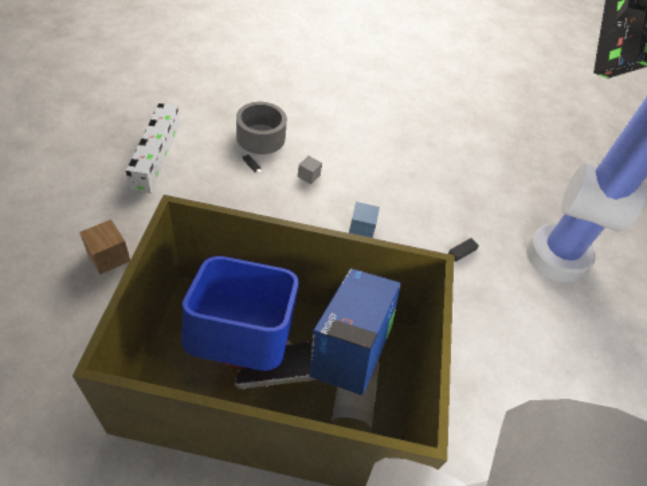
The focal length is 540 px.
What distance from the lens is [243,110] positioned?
1006 millimetres

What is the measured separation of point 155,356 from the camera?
2.381ft

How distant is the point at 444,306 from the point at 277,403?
257mm

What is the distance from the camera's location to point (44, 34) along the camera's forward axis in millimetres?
1167

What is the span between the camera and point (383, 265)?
707 mm

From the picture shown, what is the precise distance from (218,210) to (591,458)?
512mm

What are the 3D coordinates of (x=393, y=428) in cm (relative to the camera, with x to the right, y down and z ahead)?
(9.3, 24.5, 70.3)

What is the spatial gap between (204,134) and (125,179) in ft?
0.586

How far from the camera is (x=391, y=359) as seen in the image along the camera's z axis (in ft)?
2.517

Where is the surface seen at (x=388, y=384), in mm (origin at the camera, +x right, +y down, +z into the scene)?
(90, 197, 742)

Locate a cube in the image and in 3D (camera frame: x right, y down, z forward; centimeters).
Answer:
(105, 246), at (-31.9, 0.5, 77.4)

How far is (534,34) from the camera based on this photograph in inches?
55.15

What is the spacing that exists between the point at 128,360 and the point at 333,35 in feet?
3.087

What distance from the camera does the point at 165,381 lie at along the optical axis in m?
0.705

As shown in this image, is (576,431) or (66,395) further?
(66,395)

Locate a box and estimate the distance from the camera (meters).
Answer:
(153, 148), 0.919 meters

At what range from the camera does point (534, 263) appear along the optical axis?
902 millimetres
